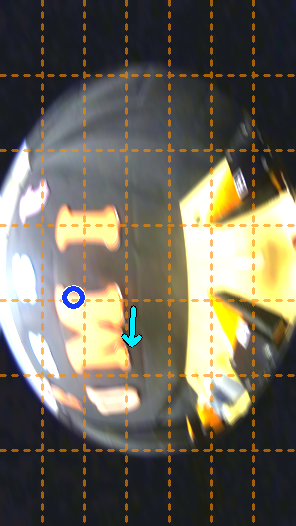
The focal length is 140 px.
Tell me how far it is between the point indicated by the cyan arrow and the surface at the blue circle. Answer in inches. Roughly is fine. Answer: Around 13 in
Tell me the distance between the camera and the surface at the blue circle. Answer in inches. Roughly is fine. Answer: Around 15 in
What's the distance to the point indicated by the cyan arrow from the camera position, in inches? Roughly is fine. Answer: Around 18 in
